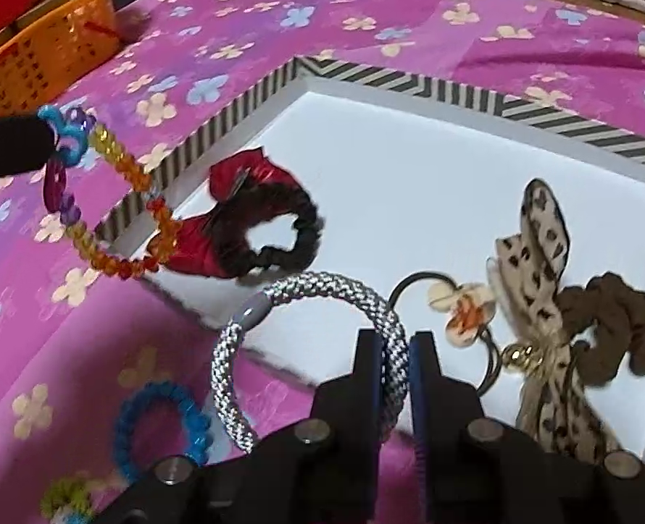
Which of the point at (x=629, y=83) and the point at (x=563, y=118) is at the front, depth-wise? Closer: the point at (x=563, y=118)
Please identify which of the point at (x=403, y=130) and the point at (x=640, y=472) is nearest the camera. Looks like the point at (x=640, y=472).
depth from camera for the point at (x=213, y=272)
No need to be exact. The depth is 10 inches.
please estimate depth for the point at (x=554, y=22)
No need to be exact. Its depth is about 15 inches.
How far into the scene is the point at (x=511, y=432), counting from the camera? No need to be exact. The camera is 3 inches from the point at (x=511, y=432).
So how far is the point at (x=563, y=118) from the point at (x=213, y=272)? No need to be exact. 9 inches or so.
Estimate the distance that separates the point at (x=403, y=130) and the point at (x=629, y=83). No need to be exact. approx 9 inches
